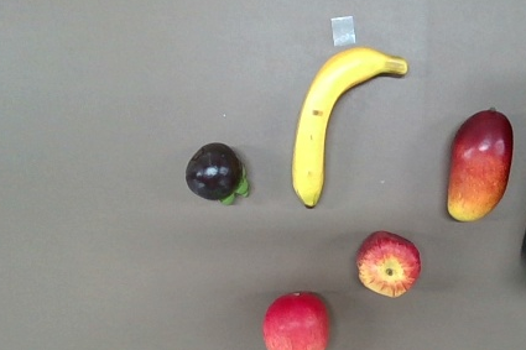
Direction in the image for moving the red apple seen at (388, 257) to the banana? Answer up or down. Up.
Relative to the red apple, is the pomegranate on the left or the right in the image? Left.
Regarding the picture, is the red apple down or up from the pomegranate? Up.
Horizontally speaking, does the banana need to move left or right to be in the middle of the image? Left.
